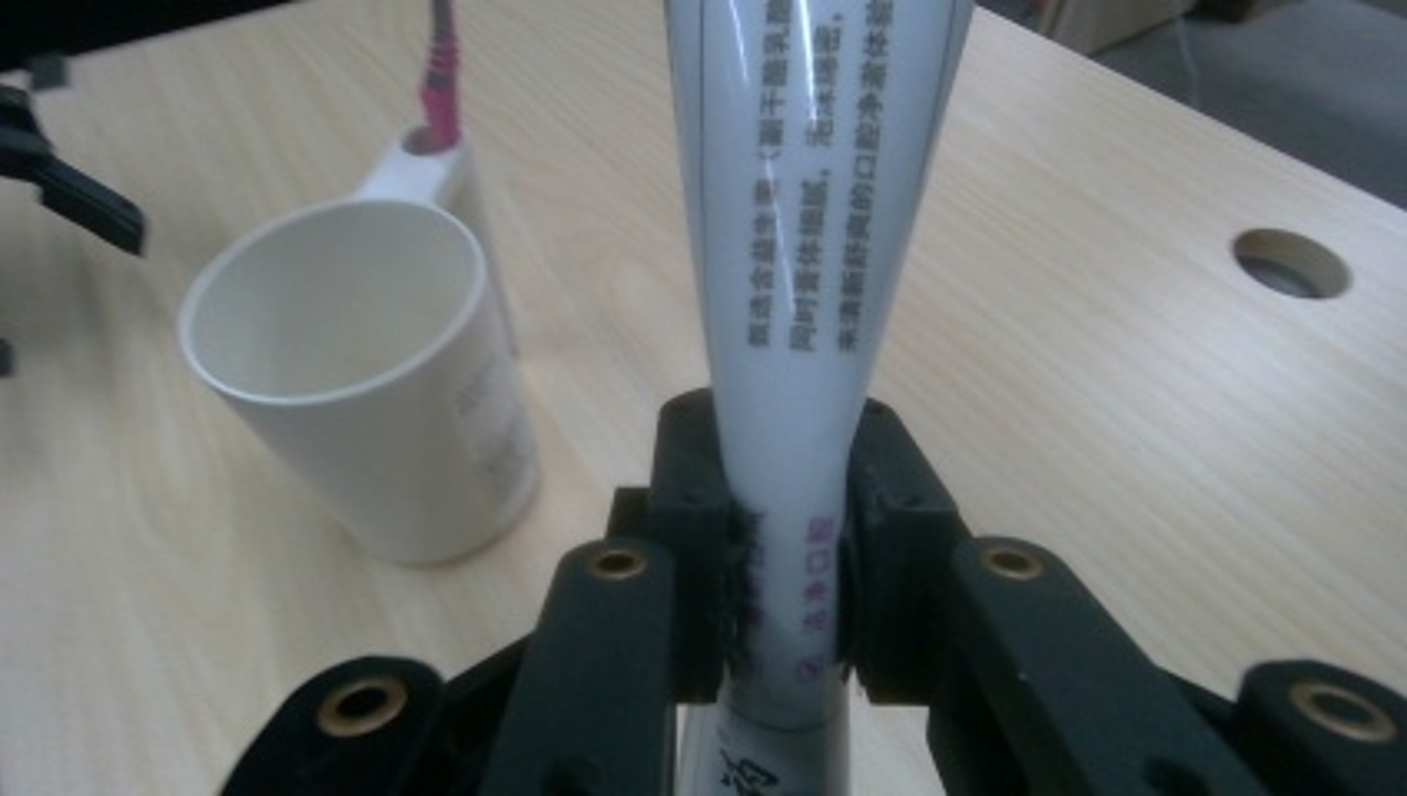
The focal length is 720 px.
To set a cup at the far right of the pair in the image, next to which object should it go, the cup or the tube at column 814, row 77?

the tube

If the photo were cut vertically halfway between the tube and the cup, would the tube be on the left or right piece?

right

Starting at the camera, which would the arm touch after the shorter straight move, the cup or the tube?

the tube

